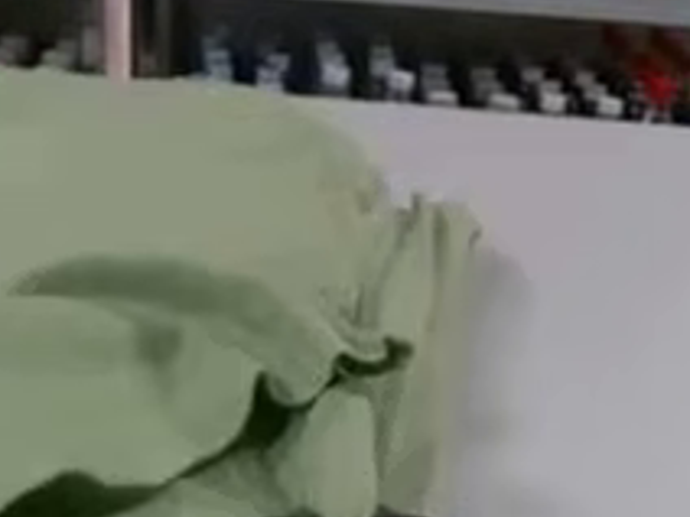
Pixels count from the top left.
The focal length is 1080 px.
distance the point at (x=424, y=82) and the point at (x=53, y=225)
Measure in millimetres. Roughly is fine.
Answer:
1099
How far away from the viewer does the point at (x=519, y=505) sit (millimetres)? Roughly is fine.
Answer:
253
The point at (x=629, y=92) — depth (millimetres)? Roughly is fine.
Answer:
1446
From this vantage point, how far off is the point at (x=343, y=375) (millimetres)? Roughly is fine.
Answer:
291
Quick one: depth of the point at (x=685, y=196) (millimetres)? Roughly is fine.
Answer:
464
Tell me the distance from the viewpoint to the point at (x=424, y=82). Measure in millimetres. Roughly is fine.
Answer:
1427
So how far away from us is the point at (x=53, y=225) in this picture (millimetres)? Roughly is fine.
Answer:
368
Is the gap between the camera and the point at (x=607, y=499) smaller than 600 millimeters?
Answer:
yes
